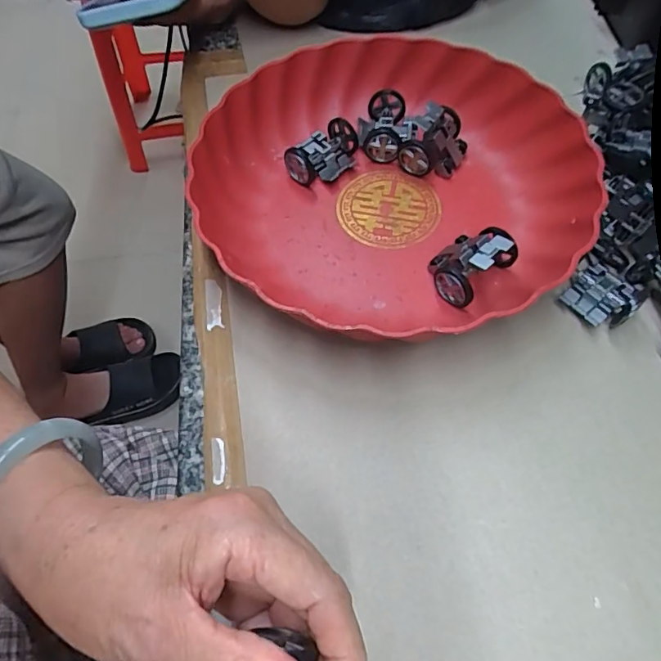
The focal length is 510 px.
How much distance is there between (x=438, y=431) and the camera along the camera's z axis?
0.908 feet

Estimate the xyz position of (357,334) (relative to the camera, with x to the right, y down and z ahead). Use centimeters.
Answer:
(1.4, 0.2, 26.0)

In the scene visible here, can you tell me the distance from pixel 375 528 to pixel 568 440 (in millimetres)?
115

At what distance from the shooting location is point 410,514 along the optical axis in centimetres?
25.6

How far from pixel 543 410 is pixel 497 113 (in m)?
0.222

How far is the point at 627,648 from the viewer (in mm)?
225

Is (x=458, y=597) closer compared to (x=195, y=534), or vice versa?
(x=195, y=534)

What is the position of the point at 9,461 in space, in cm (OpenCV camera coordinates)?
(-13.5, 5.5, 21.3)

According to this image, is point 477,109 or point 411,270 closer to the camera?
point 411,270

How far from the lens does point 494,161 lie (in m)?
0.373

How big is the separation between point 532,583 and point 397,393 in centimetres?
11.3

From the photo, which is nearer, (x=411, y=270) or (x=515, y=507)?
(x=515, y=507)

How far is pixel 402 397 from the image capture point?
11.30 inches

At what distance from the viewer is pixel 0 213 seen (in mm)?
637

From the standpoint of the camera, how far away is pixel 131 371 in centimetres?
103.7

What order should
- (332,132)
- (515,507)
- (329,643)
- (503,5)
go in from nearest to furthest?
(329,643), (515,507), (332,132), (503,5)

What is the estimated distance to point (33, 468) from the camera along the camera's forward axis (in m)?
0.214

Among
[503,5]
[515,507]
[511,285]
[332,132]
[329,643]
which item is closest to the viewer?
[329,643]

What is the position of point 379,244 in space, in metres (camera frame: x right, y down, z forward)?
(0.033, -0.058, 0.341)

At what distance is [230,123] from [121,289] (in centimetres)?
107.1

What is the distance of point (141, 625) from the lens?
6.53 inches

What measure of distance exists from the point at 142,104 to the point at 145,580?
5.684 ft

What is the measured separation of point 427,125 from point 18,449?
31.1cm
